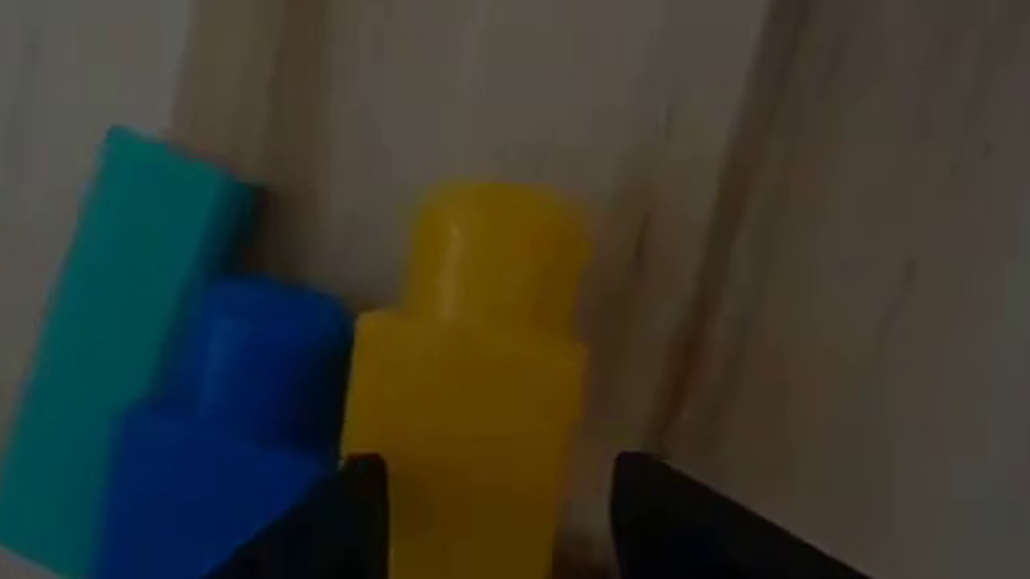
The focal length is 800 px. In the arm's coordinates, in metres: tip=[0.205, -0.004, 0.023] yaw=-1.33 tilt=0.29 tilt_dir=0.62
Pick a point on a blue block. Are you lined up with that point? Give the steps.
Blue block: pixel (216, 463)
Where the gripper would land: (513, 497)
Error right in the picture ≈ -0.042 m
Error up in the picture ≈ 0.003 m
Picture right, in the arm's axes = (cos(yaw), sin(yaw)) = (cos(-1.33), sin(-1.33)) = (0.238, -0.971)
Picture up, in the arm's axes = (-sin(yaw), cos(yaw)) = (0.971, 0.238)
Move = error right × picture right + error up × picture up = -0.042 × (0.238, -0.971) + 0.003 × (0.971, 0.238) = (-0.007, 0.041) m
Target = tip + move = (0.205, -0.004) + (-0.007, 0.041) = (0.198, 0.037) m
Distance to move = √((-0.007)² + 0.041²) = 0.042 m
Lined up (within 0.02 m)? 0.042 ≥ 0.02, so no
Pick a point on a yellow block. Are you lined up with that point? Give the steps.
Yellow block: pixel (471, 404)
Where the gripper would land: (513, 497)
Error right in the picture ≈ -0.005 m
Error up in the picture ≈ 0.013 m
Picture right, in the arm's axes = (cos(yaw), sin(yaw)) = (cos(-1.33), sin(-1.33)) = (0.238, -0.971)
Picture up, in the arm's axes = (-sin(yaw), cos(yaw)) = (0.971, 0.238)
Move = error right × picture right + error up × picture up = -0.005 × (0.238, -0.971) + 0.013 × (0.971, 0.238) = (0.011, 0.008) m
Target = tip + move = (0.205, -0.004) + (0.011, 0.008) = (0.216, 0.004) m
Distance to move = √(0.011² + 0.008²) = 0.014 m
Lined up (within 0.02 m)? 0.014 < 0.02, so yes
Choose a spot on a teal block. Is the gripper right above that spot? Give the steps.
Teal block: pixel (115, 352)
Where the gripper would land: (513, 497)
Error right in the picture ≈ -0.066 m
Error up in the picture ≈ 0.018 m
Picture right, in the arm's axes = (cos(yaw), sin(yaw)) = (cos(-1.33), sin(-1.33)) = (0.238, -0.971)
Picture up, in the arm's axes = (-sin(yaw), cos(yaw)) = (0.971, 0.238)
Move = error right × picture right + error up × picture up = -0.066 × (0.238, -0.971) + 0.018 × (0.971, 0.238) = (0.002, 0.068) m
Target = tip + move = (0.205, -0.004) + (0.002, 0.068) = (0.207, 0.064) m
Distance to move = √(0.002² + 0.068²) = 0.068 m
Lined up (within 0.02 m)? 0.068 ≥ 0.02, so no
